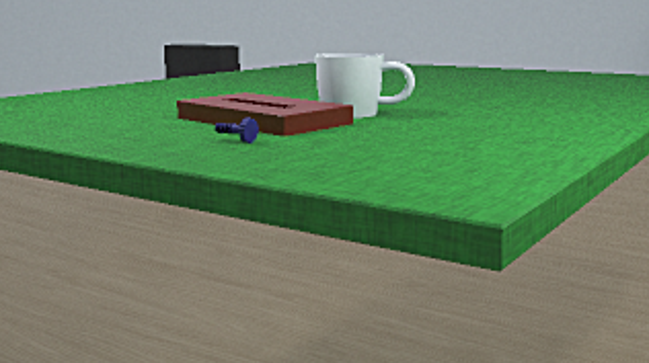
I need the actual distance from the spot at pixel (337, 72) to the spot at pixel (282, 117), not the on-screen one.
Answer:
132 mm
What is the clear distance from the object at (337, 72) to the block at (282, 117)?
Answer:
18 mm
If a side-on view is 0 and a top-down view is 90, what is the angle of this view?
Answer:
14°
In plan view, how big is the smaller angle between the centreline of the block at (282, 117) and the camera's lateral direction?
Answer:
45°
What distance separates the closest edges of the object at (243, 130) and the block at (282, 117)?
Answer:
32 mm
